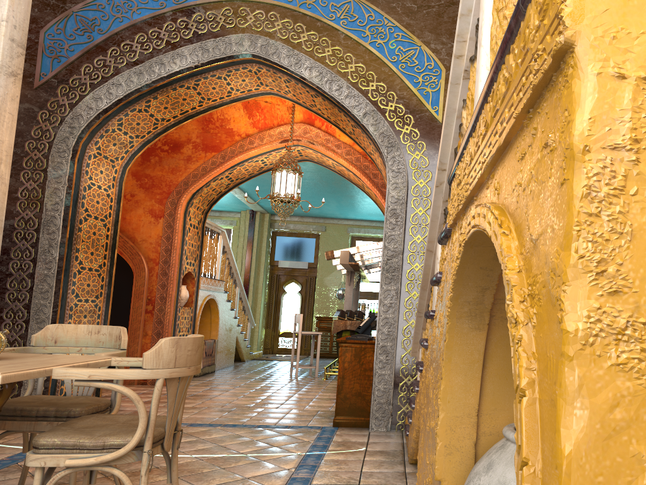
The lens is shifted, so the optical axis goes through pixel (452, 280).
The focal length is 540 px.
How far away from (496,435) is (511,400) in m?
0.16

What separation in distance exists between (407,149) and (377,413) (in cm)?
320

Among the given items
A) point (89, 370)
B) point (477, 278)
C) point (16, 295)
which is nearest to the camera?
point (477, 278)

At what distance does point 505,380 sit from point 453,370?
8.9 inches

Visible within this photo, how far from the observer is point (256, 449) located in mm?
5182

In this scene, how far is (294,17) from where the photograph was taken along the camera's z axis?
259 inches

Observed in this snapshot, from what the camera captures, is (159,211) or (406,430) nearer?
(406,430)

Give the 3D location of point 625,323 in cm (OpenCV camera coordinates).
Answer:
(24, 6, 75)

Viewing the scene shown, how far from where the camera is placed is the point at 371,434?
607 centimetres

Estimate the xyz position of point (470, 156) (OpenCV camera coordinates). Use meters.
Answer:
(0.05, -0.41, 1.77)

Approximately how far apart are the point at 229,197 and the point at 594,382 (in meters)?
15.7

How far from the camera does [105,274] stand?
7.02 metres

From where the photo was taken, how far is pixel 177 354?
286 centimetres

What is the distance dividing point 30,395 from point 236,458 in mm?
1693

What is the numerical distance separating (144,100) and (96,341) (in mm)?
3806

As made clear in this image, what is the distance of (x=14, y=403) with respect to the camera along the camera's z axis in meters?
3.45

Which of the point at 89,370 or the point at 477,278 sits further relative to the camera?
the point at 89,370

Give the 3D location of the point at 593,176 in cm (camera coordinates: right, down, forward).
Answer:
(20, -15, 77)

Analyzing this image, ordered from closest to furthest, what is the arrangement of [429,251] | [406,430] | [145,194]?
[429,251] < [406,430] < [145,194]

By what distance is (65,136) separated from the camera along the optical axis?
6.12 meters

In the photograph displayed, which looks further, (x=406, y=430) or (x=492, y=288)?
(x=406, y=430)

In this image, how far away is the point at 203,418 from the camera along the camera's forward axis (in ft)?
21.5

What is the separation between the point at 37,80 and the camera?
20.3 feet
